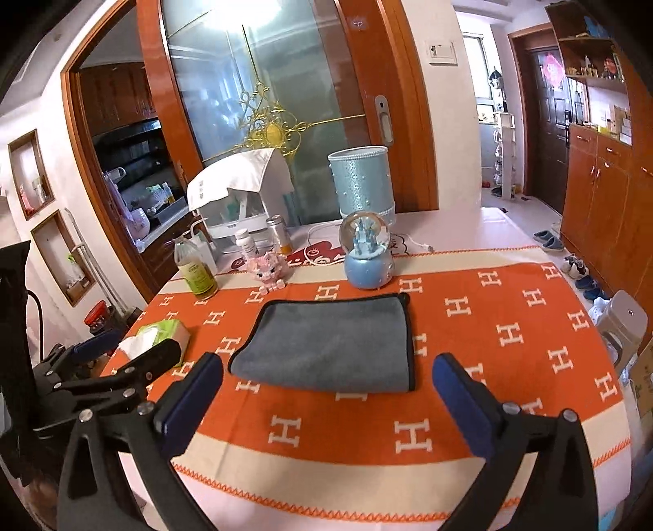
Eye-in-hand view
How far does the camera sit from the surface at (483, 168)?
About 252.7 centimetres

If I'm looking through this camera, how far away is the surface at (403, 141)?
About 64.1 centimetres

Estimate how far the surface at (482, 220) lies from the surface at (338, 420) in the physical scene.
About 66.0 centimetres

Check if the surface at (338, 420) is closer to camera than the surface at (252, 353).
Yes

